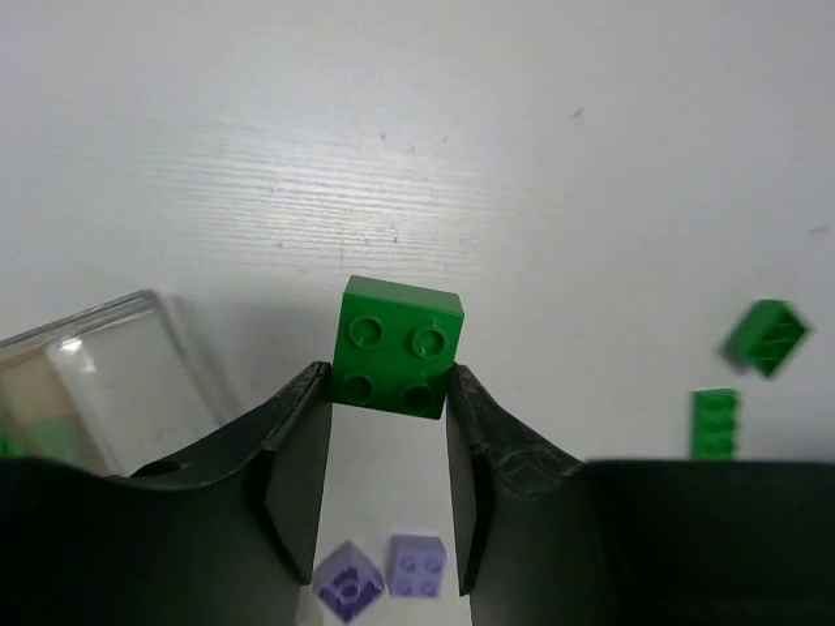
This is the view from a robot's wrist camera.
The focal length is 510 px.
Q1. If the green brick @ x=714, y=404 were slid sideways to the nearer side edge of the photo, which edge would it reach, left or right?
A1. Right.

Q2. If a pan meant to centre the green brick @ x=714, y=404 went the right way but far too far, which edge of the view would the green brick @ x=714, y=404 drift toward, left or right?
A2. Left.

